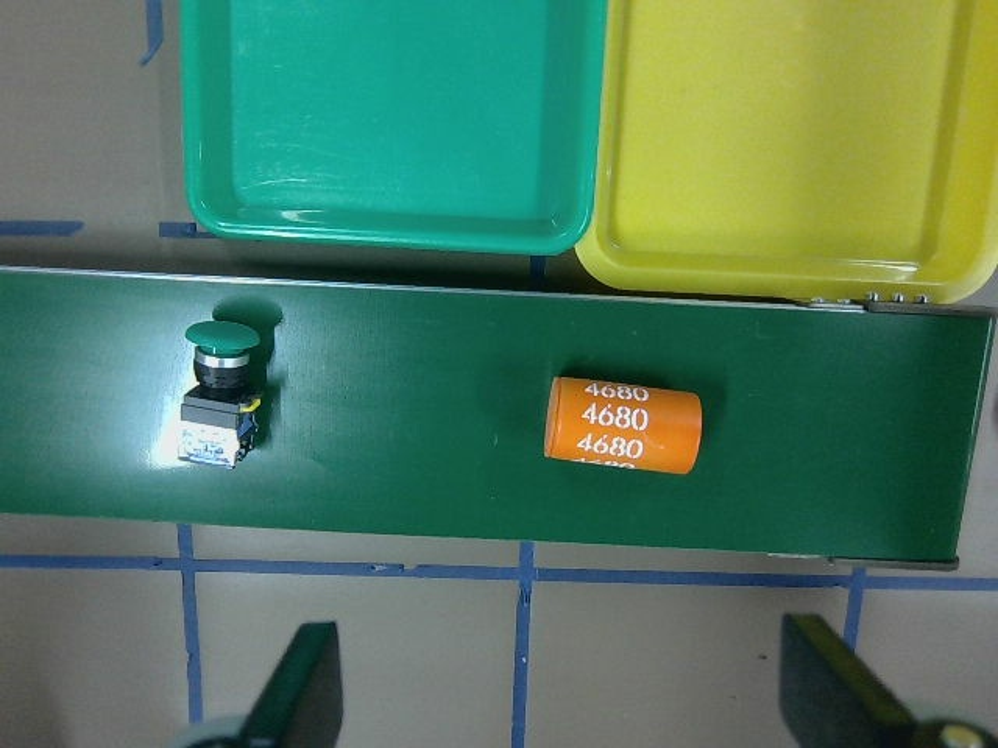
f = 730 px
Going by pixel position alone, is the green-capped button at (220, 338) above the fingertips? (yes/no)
yes
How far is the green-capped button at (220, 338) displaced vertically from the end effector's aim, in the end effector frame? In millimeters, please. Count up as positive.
50
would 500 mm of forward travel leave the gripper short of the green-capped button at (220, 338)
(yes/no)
no
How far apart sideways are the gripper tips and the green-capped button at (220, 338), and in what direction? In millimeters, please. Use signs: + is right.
-171
